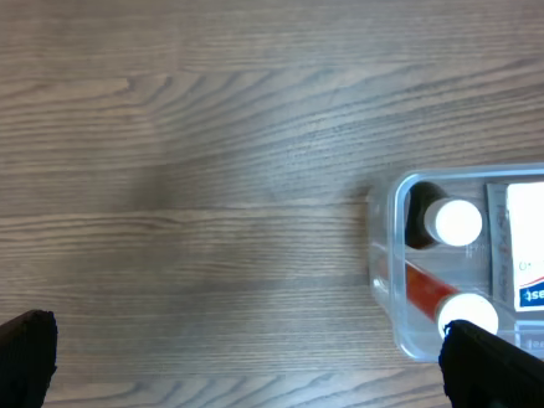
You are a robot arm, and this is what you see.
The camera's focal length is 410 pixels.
sideways move needed to align with the white ribbed cap located at x=453, y=221?

13.1 cm right

how far do I still have to push forward to be even with the white ribbed cap located at x=453, y=221

15.0 cm

